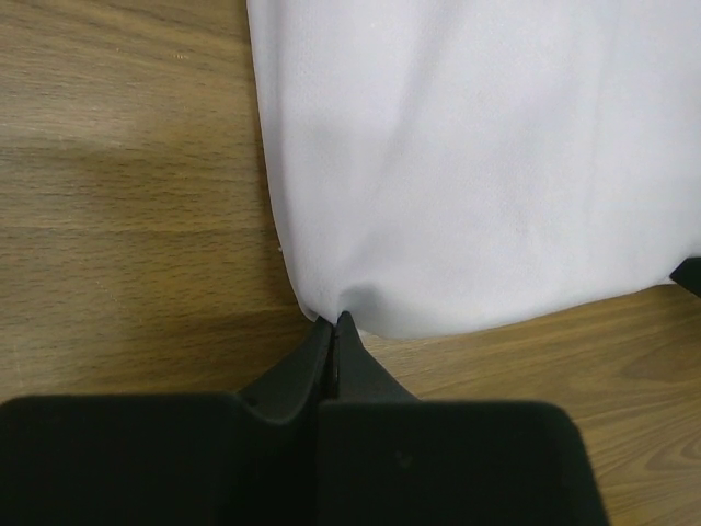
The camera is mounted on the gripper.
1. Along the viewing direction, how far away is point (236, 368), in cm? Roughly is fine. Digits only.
14
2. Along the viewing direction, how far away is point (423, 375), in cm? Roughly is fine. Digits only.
17
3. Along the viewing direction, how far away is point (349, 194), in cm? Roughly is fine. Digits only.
14
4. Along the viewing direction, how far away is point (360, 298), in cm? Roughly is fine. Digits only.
14
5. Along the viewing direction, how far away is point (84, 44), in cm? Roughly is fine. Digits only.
11
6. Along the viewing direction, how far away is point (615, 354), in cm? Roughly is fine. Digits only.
22
